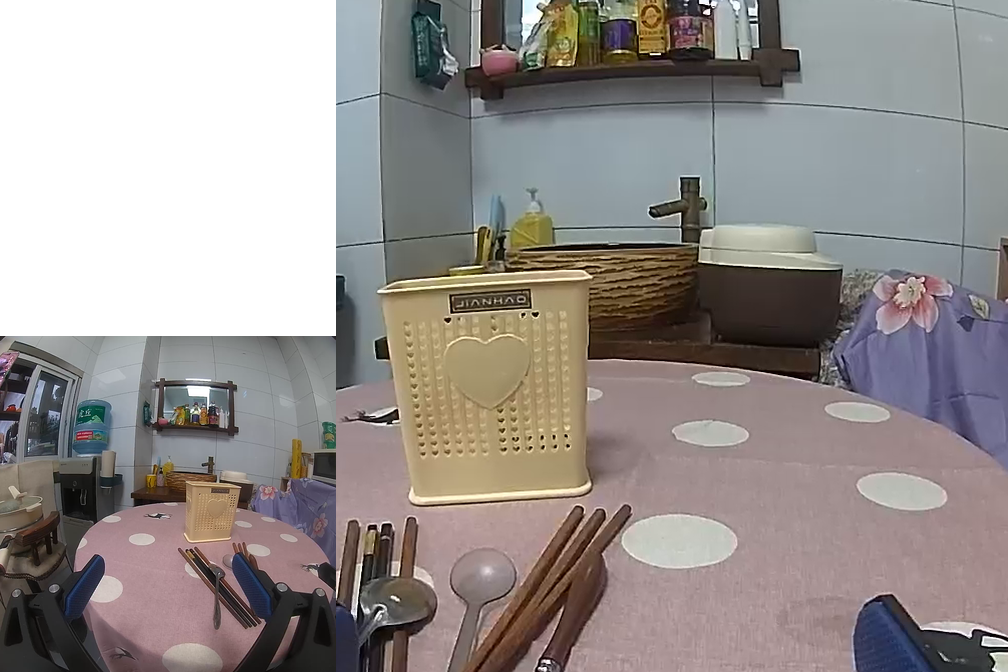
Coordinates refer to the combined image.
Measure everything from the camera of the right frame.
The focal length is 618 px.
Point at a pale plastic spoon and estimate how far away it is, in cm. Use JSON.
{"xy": [476, 593], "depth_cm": 31.1}
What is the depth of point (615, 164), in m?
1.34
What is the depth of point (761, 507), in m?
0.42
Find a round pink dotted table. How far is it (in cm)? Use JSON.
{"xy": [805, 583], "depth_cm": 32.3}
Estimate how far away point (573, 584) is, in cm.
32.2
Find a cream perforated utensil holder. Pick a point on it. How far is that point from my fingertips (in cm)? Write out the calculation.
Where the fingertips would meet: at (609, 597), depth ~ 12.9 cm
Cream perforated utensil holder: at (488, 407), depth ~ 41.4 cm
Ahead = object depth - fingertip depth = 41.4 - 12.9 = 28.5 cm
Right of the fingertips ~ -7.9 cm
Down from the fingertips ~ -5.0 cm
Total distance = sqrt(ahead**2 + right**2 + down**2) = sqrt(28.5**2 + (-7.9)**2 + (-5.0)**2) = 30.0 cm
